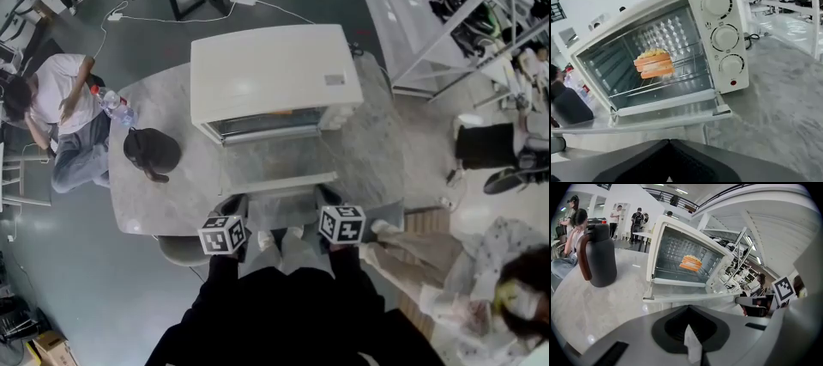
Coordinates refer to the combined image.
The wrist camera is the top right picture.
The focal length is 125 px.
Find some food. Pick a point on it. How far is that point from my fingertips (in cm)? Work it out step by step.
Where the fingertips would meet: at (664, 134), depth: about 10.7 cm
Food: at (654, 64), depth: about 32.8 cm
Ahead = object depth - fingertip depth = 32.8 - 10.7 = 22.1 cm
Right of the fingertips: about -3.9 cm
Down from the fingertips: about -8.2 cm
Distance = sqrt(ahead^2 + right^2 + down^2) = sqrt(22.1^2 + (-3.9)^2 + (-8.2)^2) = 23.9 cm
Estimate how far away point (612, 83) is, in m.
0.399
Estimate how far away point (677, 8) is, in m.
0.253
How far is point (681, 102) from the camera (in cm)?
32.4
